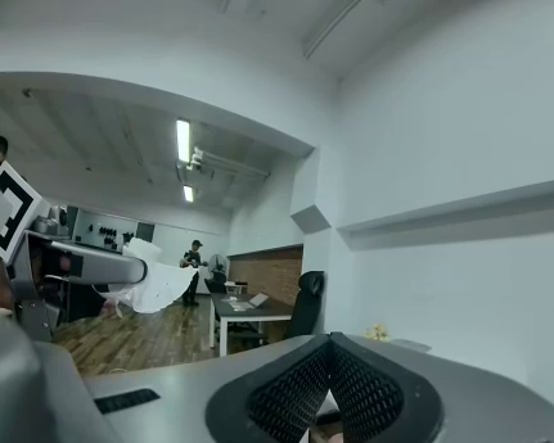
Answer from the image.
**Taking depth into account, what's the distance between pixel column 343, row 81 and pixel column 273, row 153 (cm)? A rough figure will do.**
~181 centimeters

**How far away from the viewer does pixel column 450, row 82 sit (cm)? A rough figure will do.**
~64 centimeters

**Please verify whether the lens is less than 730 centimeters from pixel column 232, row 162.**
yep

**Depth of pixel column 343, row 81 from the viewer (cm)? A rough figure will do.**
~173 centimeters

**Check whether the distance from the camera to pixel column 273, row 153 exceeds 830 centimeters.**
nope

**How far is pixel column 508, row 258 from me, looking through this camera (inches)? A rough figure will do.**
~16 inches

